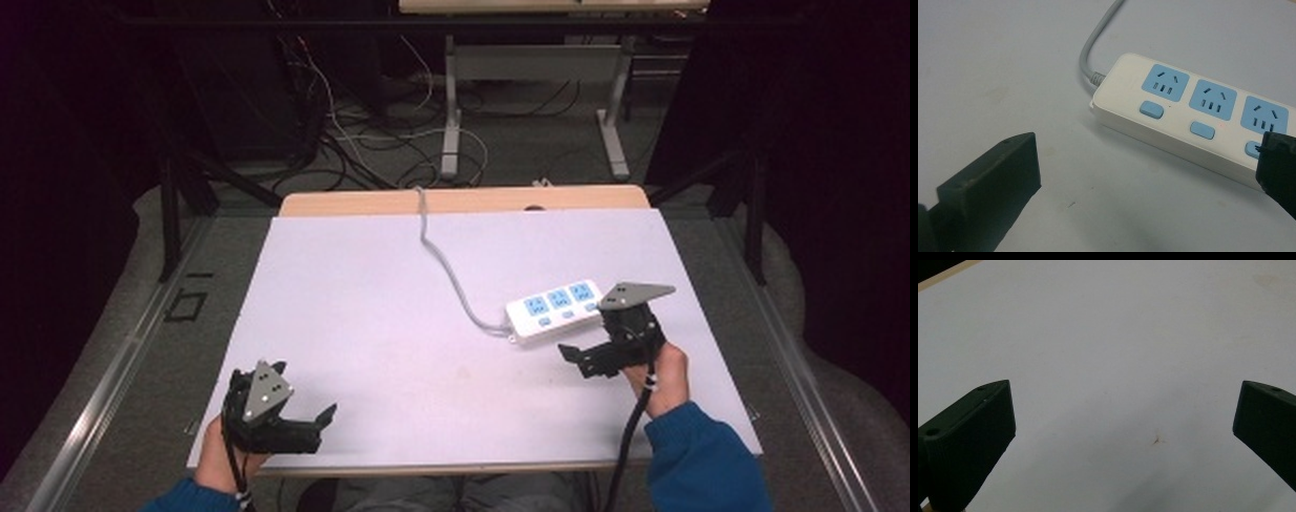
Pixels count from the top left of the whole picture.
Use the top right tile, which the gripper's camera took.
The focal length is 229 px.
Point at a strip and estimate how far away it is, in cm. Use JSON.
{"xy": [1199, 114], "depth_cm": 18.2}
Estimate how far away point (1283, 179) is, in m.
0.080
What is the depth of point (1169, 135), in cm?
17.2
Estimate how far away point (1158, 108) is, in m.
0.181
